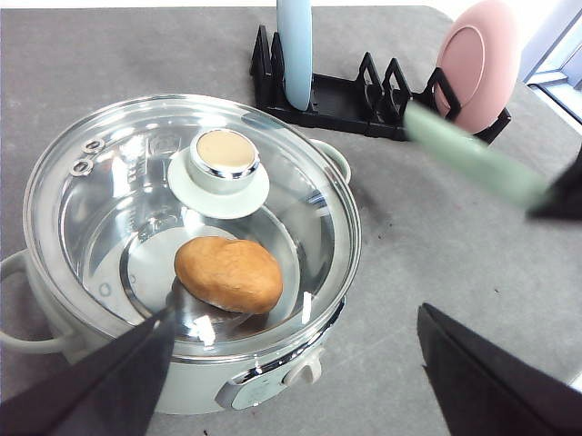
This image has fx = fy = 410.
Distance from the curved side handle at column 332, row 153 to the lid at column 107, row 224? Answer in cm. 22.1
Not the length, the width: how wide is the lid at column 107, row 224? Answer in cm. 23.9
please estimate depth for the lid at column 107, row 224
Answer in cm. 35.1
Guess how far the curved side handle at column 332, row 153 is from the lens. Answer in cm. 42.4
